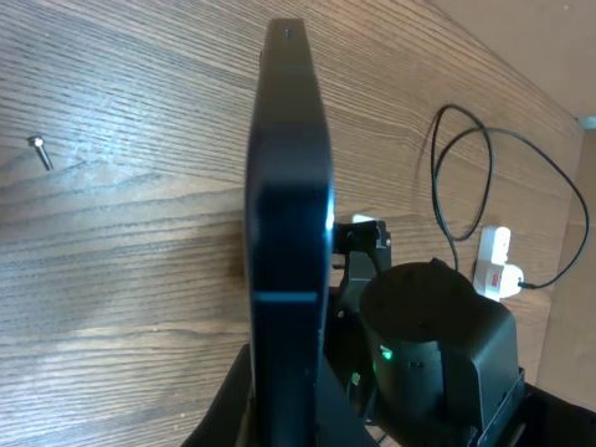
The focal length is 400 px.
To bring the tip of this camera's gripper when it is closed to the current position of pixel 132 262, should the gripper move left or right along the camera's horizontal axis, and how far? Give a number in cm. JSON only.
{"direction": "left", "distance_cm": 12.3}

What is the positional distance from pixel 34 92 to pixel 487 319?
11.27 inches

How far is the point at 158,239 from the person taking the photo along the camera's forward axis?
312 millimetres

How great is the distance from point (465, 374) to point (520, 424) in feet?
0.235

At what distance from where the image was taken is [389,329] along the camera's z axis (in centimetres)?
19.0

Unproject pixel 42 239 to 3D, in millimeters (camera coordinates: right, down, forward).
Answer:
(-168, 10, 261)

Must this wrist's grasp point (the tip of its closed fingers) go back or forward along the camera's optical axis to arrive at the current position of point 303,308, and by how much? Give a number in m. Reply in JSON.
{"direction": "back", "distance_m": 0.038}

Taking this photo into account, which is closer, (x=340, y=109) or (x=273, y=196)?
(x=273, y=196)

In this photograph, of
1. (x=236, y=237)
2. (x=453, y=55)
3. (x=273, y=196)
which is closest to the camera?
(x=273, y=196)

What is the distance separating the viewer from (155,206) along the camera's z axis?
30.7 cm

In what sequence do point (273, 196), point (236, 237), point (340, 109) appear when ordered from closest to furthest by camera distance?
1. point (273, 196)
2. point (236, 237)
3. point (340, 109)

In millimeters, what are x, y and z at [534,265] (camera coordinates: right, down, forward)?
(483, 85, 824)

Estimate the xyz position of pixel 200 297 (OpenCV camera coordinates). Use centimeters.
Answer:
(-8.3, 6.3, 34.2)

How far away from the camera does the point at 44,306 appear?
0.267 metres

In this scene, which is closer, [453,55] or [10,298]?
[10,298]

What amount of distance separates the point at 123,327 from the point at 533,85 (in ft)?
2.463

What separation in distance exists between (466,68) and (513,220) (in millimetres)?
309

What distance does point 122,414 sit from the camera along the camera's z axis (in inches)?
12.30

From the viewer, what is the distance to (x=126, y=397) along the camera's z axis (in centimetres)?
31.3

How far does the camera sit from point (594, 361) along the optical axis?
2.810 feet

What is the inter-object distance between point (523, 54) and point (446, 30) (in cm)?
16.1

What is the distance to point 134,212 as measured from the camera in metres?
0.297

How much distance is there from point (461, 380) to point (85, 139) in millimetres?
266

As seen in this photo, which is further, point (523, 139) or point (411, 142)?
point (523, 139)

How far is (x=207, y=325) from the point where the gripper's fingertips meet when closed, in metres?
0.273

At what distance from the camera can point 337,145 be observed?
42.1cm

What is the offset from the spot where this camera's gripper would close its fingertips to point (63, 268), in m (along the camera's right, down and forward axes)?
(-0.157, -0.003, 0.176)
